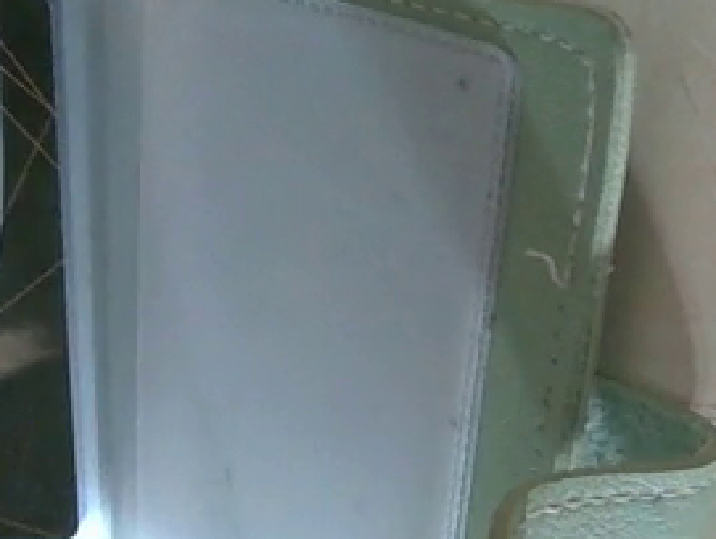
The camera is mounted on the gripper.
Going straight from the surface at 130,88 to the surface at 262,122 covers 2.2 cm.
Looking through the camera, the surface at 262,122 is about 12.7 cm away.
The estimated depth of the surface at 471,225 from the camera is 11.3 cm.
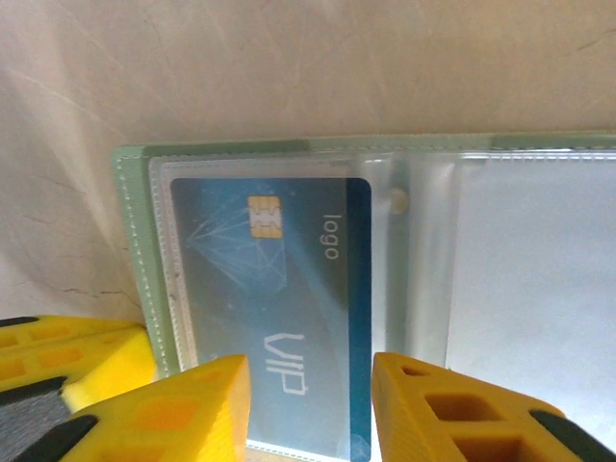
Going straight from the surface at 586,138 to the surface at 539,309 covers 3.9 cm.
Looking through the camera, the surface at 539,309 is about 8.6 cm away.
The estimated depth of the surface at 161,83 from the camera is 10.8 cm.
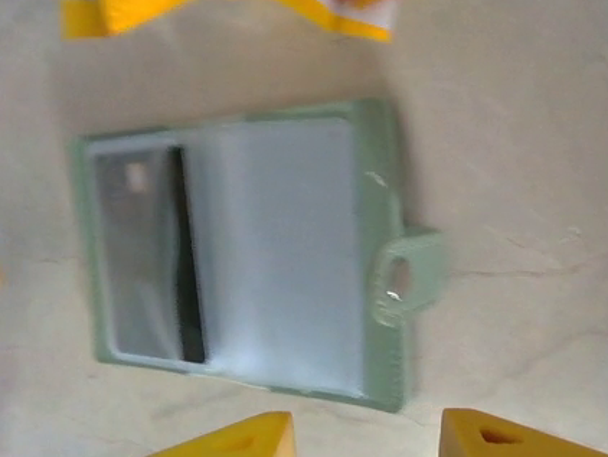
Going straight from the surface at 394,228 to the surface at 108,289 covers 14.0 cm.
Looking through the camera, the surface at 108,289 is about 25.6 cm away.
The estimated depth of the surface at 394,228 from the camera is 17.8 cm.
